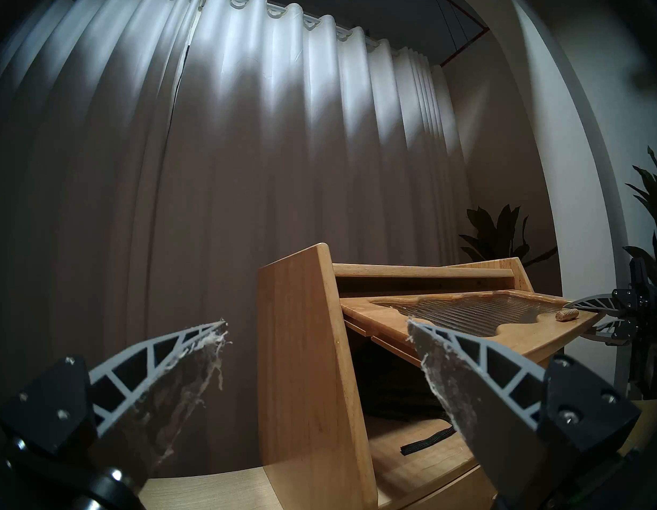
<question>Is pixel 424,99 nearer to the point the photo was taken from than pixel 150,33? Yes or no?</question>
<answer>no</answer>
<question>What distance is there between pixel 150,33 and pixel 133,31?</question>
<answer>89 mm or so.</answer>
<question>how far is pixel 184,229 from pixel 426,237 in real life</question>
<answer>Roughly 1242 mm in a straight line.</answer>
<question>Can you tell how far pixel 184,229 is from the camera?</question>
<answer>I'd estimate 946 mm.</answer>
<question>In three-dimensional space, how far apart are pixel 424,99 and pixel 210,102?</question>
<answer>Close to 1491 mm.</answer>
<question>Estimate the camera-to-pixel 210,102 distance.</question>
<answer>About 1090 mm from the camera.</answer>
